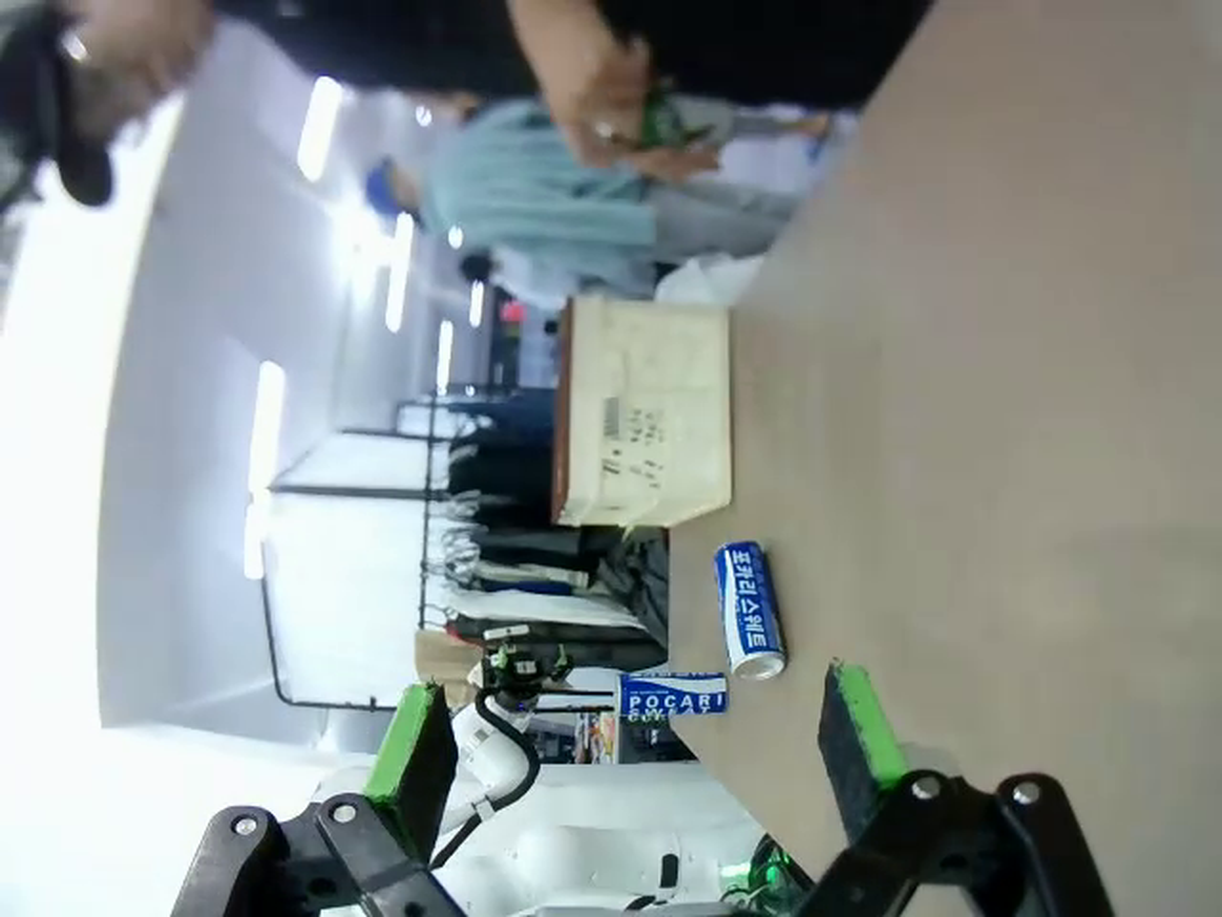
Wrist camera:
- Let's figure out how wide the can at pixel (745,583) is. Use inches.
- roughly 2in
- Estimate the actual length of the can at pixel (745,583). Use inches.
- roughly 5in
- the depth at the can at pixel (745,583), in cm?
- roughly 65cm
